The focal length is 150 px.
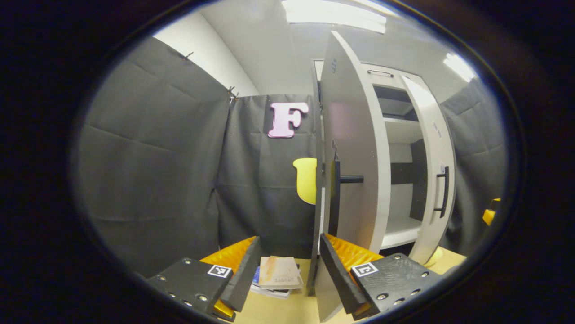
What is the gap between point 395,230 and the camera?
40.9cm

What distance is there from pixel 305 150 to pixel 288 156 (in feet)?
0.42

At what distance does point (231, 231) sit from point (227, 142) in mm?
708

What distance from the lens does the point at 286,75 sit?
2224mm

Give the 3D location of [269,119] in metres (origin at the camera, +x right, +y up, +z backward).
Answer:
(-0.139, 0.397, -1.035)

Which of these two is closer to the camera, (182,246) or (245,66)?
(182,246)

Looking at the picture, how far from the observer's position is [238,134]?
3.241ft

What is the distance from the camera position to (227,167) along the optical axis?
2.999ft

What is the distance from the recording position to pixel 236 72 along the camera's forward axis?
1772 mm

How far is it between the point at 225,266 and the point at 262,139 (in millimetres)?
965

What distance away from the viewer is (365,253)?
0.08 metres

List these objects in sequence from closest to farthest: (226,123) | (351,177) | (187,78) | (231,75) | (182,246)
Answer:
(351,177), (182,246), (187,78), (226,123), (231,75)

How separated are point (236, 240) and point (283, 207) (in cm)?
42.9

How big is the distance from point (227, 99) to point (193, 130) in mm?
543

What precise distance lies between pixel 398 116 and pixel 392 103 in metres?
0.15

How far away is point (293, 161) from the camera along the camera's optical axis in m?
0.94

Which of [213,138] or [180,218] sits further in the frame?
[213,138]

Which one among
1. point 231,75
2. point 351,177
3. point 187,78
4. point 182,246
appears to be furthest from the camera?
point 231,75

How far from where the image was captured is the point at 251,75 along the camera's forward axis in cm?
220.2

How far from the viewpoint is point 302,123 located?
101.5cm

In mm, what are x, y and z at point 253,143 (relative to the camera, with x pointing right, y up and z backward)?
(-238, 169, -975)

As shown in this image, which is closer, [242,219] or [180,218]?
[180,218]

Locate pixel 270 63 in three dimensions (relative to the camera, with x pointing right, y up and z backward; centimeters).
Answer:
(-29.2, 199.4, -188.0)
